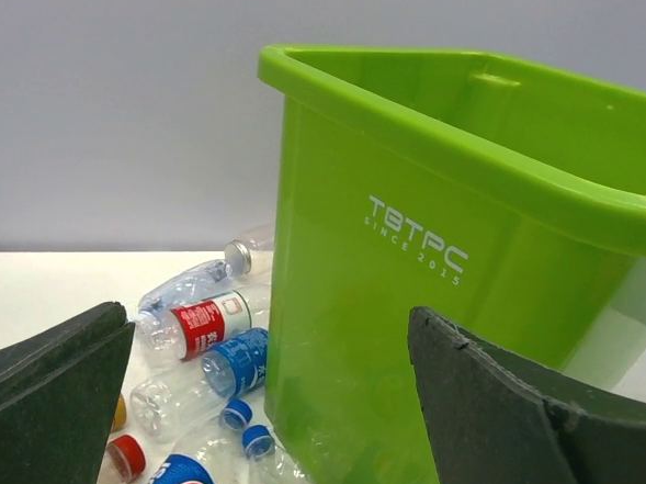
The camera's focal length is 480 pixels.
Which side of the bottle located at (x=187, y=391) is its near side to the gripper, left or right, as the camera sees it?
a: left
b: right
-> b
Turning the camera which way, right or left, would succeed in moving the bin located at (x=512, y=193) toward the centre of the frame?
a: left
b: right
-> b
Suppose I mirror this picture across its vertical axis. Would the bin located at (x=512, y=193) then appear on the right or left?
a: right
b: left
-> b
